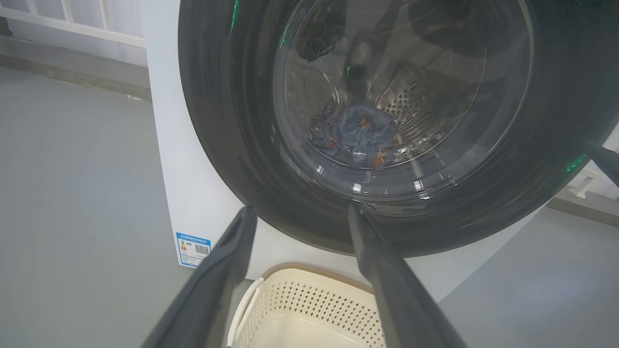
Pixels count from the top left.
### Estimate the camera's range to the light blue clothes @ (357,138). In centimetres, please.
Looks like 39.6 cm.

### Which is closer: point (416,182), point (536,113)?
Point (536,113), by the look of it.

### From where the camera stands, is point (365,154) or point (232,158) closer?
Point (232,158) is closer to the camera.

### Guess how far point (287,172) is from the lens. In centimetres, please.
I'd estimate 32.9 cm.

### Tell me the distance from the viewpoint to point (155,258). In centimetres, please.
Depth: 52.3 cm.

